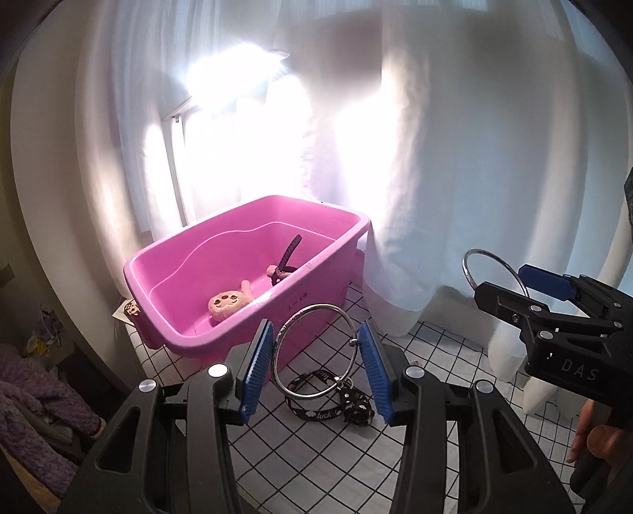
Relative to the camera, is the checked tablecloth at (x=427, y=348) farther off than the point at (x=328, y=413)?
Yes
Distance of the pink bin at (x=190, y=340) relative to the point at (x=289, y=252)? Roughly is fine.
About 301 mm, straight-line.
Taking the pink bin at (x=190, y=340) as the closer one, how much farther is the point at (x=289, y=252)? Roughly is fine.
Looks like 281 mm.
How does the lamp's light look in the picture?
Very bright and overexposed
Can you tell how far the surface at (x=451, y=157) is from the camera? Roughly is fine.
Depth: 258 mm.
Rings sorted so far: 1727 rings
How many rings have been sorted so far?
So far, 1727 rings have been sorted.
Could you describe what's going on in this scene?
A black gripper with blue pads holds a metal ring above a white surface with a black grid pattern, where a pink bin with a few small items inside sits. A second similar gripper, held by a hand, also has a metal ring at the right. White curtains and a bright lamp are behind them.
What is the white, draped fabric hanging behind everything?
A curtain
